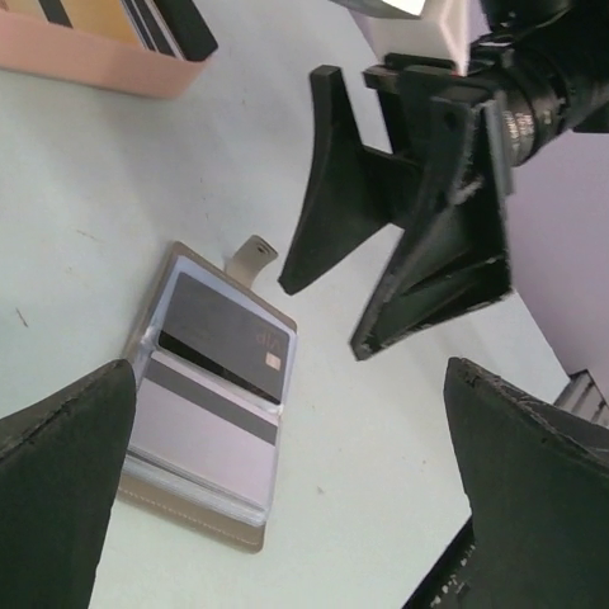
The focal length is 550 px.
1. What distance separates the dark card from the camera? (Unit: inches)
12.5
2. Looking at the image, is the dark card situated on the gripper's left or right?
left
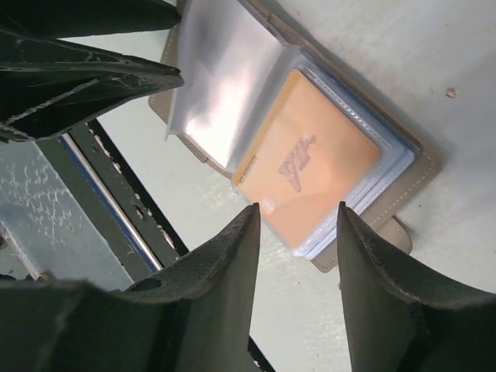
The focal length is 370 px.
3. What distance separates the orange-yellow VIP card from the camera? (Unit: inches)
6.8
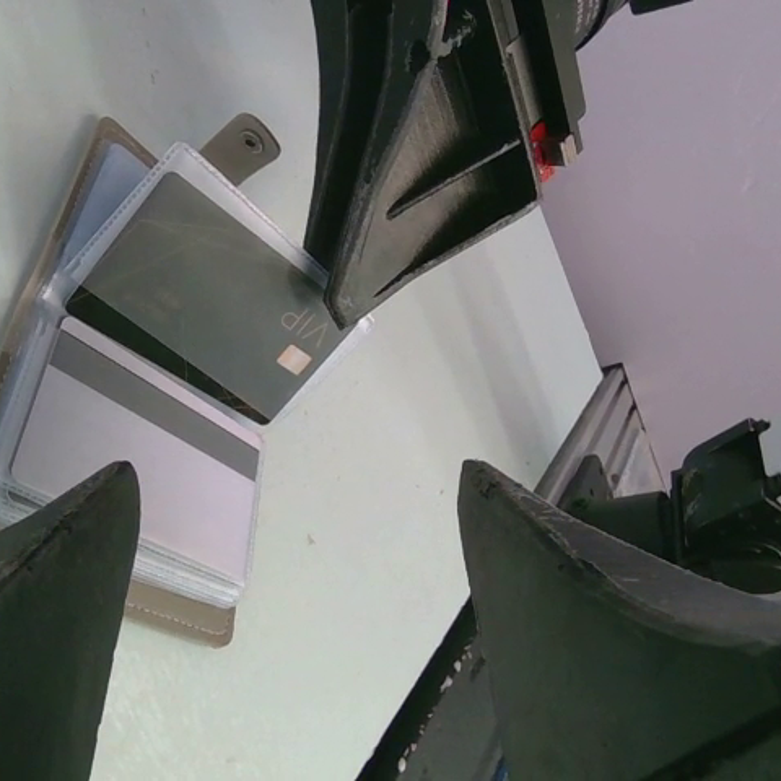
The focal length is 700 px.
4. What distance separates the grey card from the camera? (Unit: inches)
8.6
